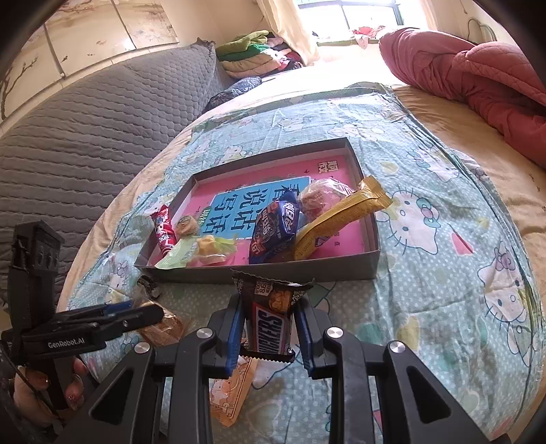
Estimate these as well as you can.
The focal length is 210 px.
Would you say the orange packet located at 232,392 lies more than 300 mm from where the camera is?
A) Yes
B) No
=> B
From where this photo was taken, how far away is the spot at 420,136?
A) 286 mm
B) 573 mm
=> A
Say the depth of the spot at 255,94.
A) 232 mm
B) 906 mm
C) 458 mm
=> B
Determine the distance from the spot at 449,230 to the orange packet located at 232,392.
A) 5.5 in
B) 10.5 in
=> B
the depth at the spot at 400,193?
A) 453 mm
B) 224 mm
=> B
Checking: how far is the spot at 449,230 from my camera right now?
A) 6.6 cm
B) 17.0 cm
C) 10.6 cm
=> B
